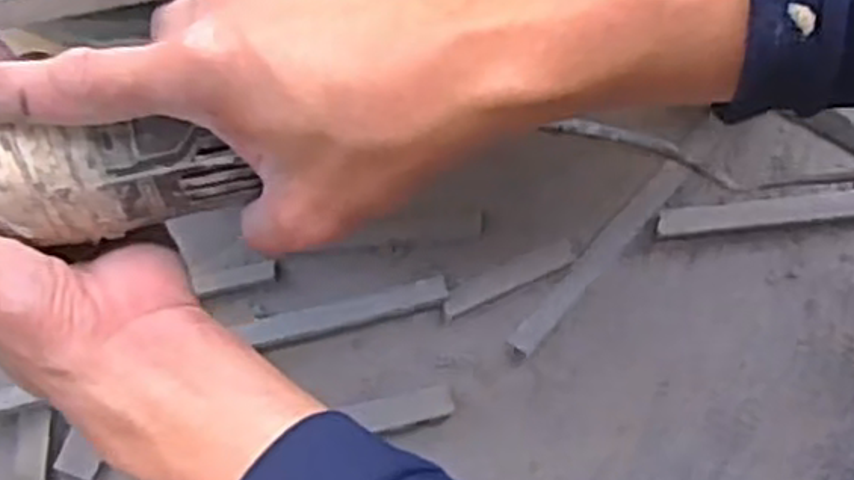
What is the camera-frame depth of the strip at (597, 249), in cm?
67.8
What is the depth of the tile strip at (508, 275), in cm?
67.4
